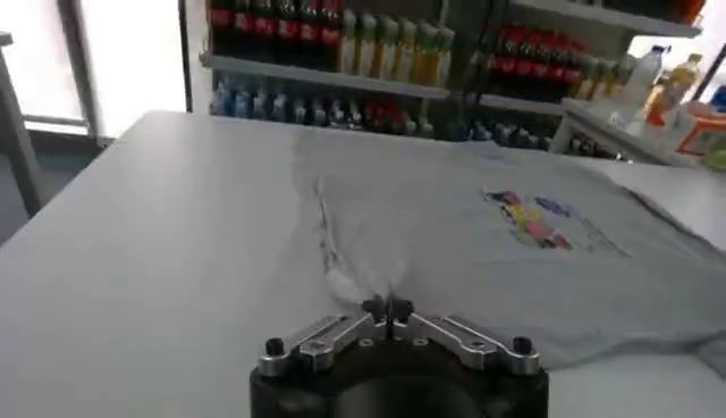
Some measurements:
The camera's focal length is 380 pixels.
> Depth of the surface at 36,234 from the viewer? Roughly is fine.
13in
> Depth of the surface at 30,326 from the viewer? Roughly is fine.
10in
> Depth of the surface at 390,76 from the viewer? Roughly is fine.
54in
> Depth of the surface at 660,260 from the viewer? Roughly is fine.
19in
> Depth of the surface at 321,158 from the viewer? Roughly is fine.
22in
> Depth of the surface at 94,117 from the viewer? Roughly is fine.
72in
